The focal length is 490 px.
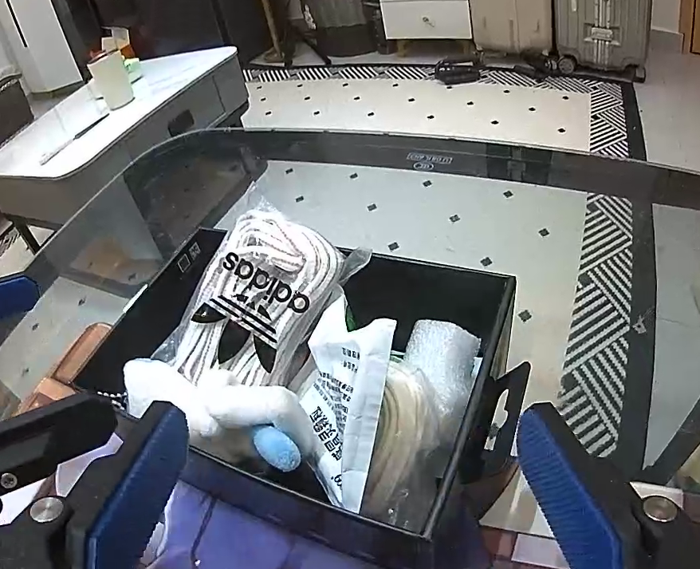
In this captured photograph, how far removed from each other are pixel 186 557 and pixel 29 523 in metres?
0.176

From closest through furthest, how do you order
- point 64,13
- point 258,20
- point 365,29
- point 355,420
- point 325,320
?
point 355,420 < point 325,320 < point 365,29 < point 258,20 < point 64,13

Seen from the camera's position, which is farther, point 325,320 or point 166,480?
point 325,320

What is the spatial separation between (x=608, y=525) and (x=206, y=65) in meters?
1.213

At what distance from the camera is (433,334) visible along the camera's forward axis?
0.199 meters

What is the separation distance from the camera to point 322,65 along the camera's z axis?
1.883m

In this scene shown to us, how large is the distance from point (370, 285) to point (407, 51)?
71.83 inches

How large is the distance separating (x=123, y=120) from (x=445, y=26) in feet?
4.055

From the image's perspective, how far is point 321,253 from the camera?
0.207 m

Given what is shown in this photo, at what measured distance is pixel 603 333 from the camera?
74.8cm

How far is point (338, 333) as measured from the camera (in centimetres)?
18.0

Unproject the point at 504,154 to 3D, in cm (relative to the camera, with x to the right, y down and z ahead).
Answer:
(14.0, -11.8, 41.7)

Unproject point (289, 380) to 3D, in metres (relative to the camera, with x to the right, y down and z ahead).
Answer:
(-0.025, 0.040, 0.203)

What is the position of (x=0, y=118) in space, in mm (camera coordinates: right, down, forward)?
(-1319, -622, 1418)

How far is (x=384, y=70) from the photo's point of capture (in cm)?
172.3

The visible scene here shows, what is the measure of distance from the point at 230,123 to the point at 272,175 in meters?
0.723

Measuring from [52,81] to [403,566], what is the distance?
3600 mm

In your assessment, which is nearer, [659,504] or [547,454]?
[659,504]

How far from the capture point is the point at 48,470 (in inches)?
4.24

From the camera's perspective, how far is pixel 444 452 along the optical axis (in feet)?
0.570

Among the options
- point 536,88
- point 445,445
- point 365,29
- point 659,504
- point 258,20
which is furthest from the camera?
point 258,20

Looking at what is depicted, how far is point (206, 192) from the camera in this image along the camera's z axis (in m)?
0.554

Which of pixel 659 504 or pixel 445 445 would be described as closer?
pixel 659 504
